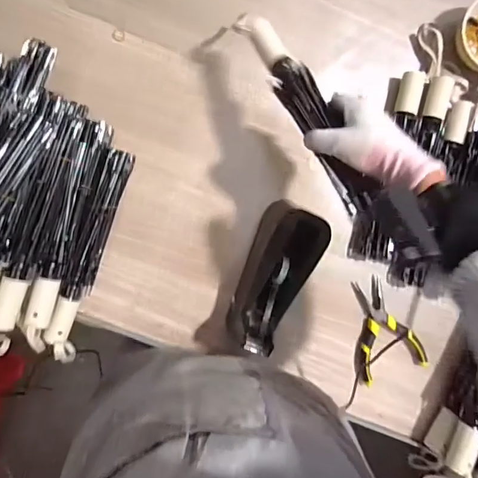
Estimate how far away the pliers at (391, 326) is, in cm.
61.2
